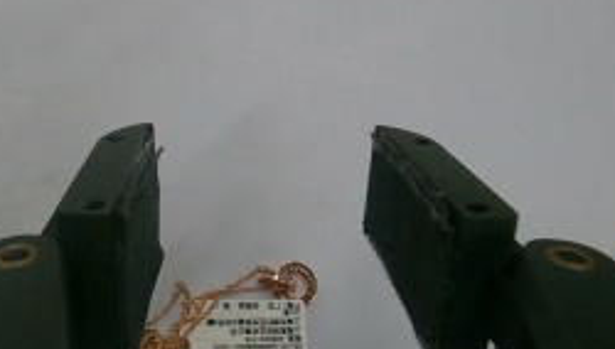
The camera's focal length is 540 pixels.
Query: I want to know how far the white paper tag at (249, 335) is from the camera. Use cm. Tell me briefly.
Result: 13.7 centimetres or so.
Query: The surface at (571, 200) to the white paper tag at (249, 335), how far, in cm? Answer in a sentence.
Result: I get 11.2 centimetres.
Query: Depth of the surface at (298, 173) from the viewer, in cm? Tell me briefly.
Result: 15.9 centimetres or so.
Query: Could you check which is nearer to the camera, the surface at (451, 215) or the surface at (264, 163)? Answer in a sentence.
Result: The surface at (451, 215) is nearer the lens.
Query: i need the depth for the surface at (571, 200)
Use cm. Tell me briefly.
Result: 18.1 centimetres or so.
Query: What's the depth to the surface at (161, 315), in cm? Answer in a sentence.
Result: I'd estimate 13.3 centimetres.
